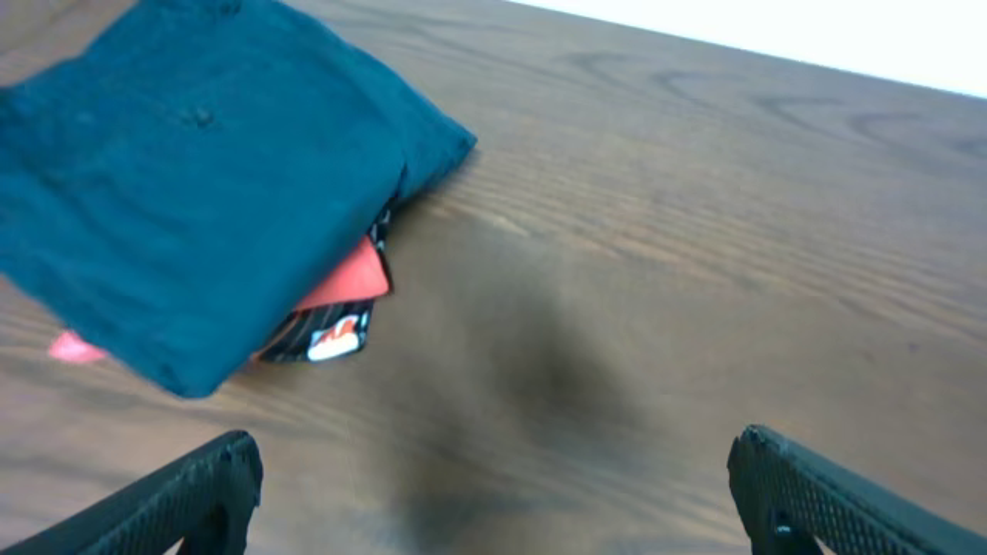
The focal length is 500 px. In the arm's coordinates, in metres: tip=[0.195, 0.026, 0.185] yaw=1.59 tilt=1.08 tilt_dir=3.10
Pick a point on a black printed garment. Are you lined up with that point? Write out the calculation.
Black printed garment: pixel (315, 333)
Where the gripper would land if it went straight down: below the picture
Offset right in the picture ≈ -0.095 m
Offset up in the picture ≈ 0.127 m
Picture right, in the arm's axes = (cos(yaw), sin(yaw)) = (cos(1.59), sin(1.59)) = (-0.019, 1.000)
Picture up, in the arm's axes = (-sin(yaw), cos(yaw)) = (-1.000, -0.019)
Move = offset right · picture right + offset up · picture up = -0.095 · (-0.019, 1.000) + 0.127 · (-1.000, -0.019) = (-0.125, -0.097) m
Target = tip + move = (0.195, 0.026) + (-0.125, -0.097) = (0.070, -0.071) m
Length of the move = √((-0.125)² + (-0.097)²) = 0.158 m
Lined up (within 0.02 m)? 0.158 ≥ 0.02, so no
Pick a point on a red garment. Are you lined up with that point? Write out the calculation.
Red garment: pixel (347, 281)
Where the gripper would land if it went straight down: below the picture
Offset right in the picture ≈ -0.076 m
Offset up in the picture ≈ 0.153 m
Picture right, in the arm's axes = (cos(yaw), sin(yaw)) = (cos(1.59), sin(1.59)) = (-0.019, 1.000)
Picture up, in the arm's axes = (-sin(yaw), cos(yaw)) = (-1.000, -0.019)
Move = offset right · picture right + offset up · picture up = -0.076 · (-0.019, 1.000) + 0.153 · (-1.000, -0.019) = (-0.152, -0.079) m
Target = tip + move = (0.195, 0.026) + (-0.152, -0.079) = (0.043, -0.053) m
Length of the move = √((-0.152)² + (-0.079)²) = 0.171 m
Lined up (within 0.02 m)? 0.171 ≥ 0.02, so no
